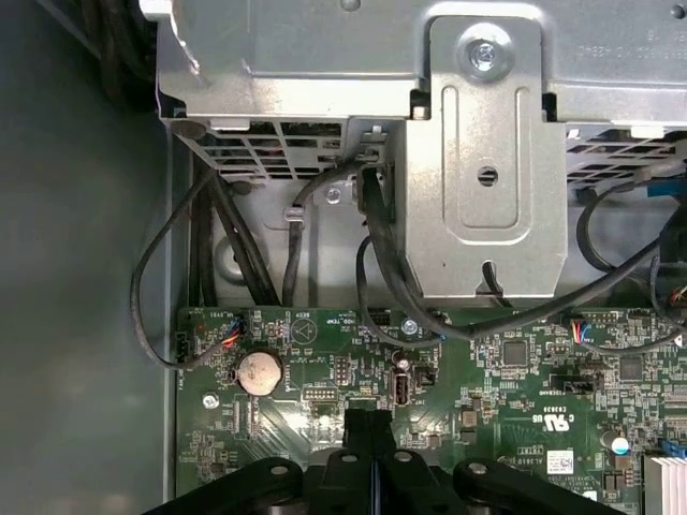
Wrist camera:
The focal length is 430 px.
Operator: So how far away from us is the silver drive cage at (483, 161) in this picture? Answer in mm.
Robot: 125
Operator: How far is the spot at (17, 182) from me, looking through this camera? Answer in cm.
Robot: 10.2
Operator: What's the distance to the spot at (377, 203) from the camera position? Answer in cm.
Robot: 14.0
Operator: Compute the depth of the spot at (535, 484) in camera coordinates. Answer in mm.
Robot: 98
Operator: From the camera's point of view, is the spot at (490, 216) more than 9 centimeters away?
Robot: Yep.
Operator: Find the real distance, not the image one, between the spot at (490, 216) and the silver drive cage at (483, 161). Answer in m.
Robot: 0.016
